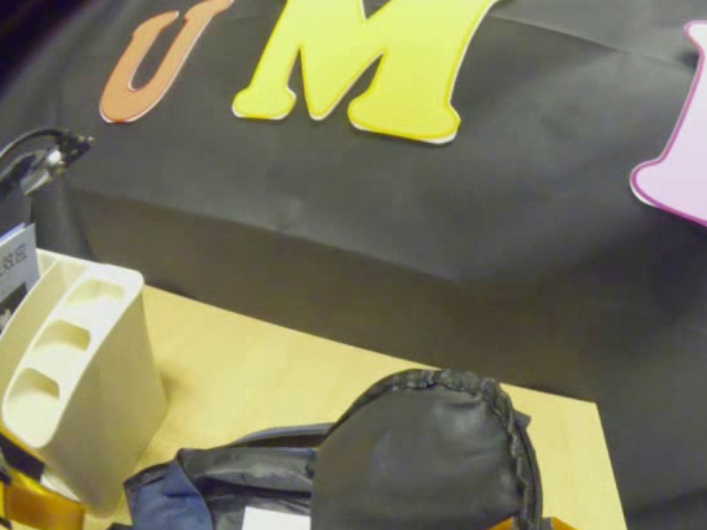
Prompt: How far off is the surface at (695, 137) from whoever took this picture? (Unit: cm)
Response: About 35.8 centimetres

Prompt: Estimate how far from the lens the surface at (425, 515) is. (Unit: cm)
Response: About 13.0 centimetres

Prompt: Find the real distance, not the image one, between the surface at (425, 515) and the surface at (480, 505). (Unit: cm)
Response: About 2.1 centimetres

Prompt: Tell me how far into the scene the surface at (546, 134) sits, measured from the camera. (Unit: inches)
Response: About 17.7 inches

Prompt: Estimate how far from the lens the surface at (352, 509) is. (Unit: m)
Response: About 0.145 metres

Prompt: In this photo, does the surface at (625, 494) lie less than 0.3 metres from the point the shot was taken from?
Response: Nope

